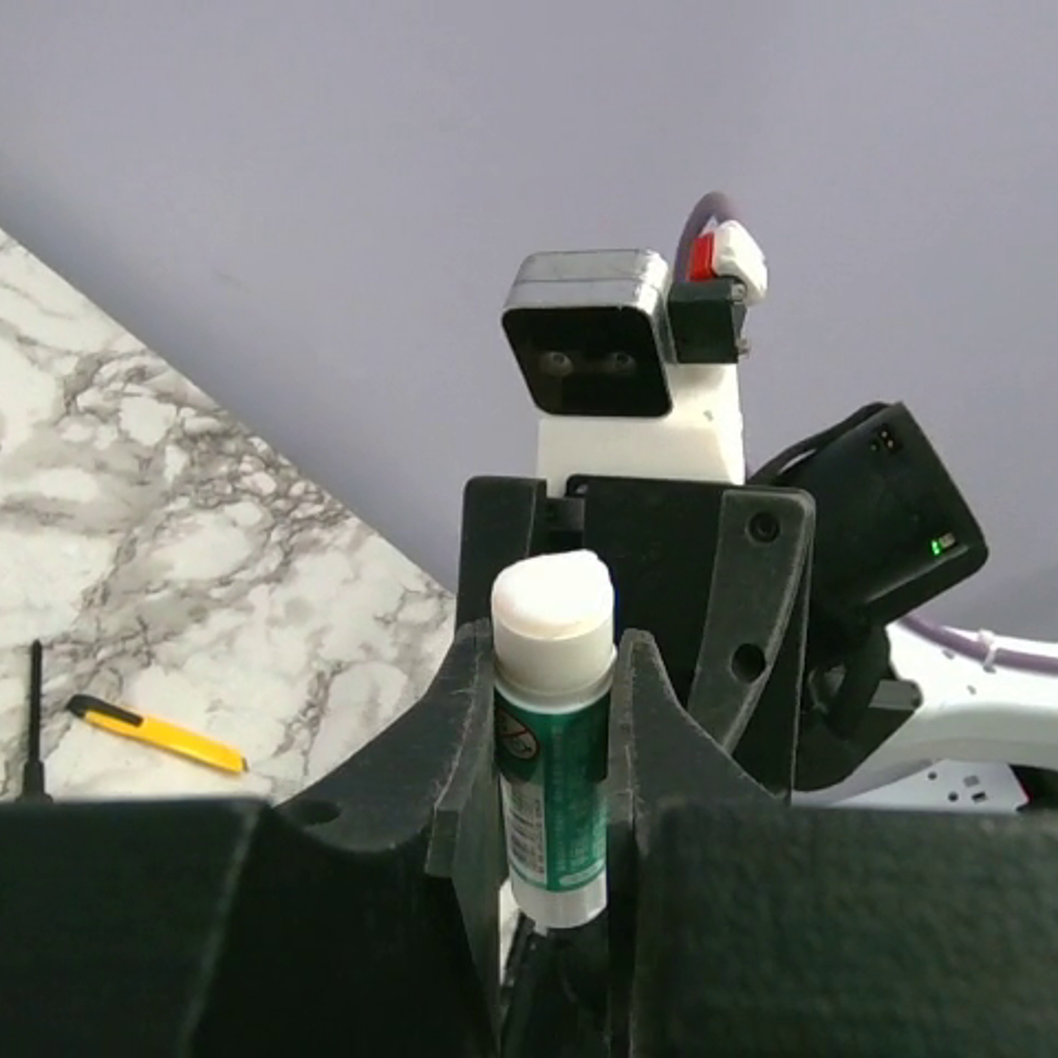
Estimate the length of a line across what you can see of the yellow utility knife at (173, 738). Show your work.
Actual size: about 10.5 cm
Edge pixels: (68, 702), (245, 763)
Size in pixels = sqrt((245 - 68)^2 + (763 - 702)^2) = 187 px
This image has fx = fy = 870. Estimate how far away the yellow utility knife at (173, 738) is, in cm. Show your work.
Distance = focal length * actual size / size in pixels = 870 * 10.5 / 187 = 48.9 cm
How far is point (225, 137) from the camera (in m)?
0.660
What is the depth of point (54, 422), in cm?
60.3
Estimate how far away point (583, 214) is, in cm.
64.7
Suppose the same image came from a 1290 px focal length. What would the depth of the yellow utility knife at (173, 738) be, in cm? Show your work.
Distance = focal length * actual size / size in pixels = 1290 * 10.5 / 187 = 72.4 cm
